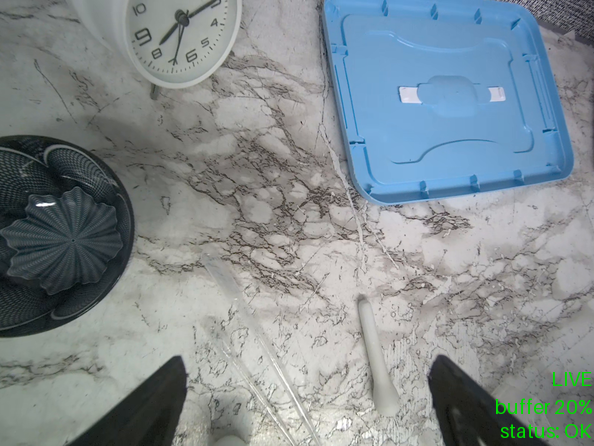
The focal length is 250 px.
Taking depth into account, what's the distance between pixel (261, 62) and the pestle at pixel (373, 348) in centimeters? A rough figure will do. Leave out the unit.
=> 30
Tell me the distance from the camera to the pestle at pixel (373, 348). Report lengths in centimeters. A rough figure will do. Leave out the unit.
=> 24
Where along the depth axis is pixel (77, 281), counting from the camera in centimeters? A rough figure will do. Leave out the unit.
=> 19
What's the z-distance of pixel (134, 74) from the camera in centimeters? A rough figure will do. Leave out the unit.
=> 24
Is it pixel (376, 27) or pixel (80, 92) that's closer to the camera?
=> pixel (80, 92)
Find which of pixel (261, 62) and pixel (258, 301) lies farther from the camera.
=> pixel (261, 62)
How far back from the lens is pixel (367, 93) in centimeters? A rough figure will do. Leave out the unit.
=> 29
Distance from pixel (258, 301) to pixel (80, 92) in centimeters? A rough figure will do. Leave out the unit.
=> 23
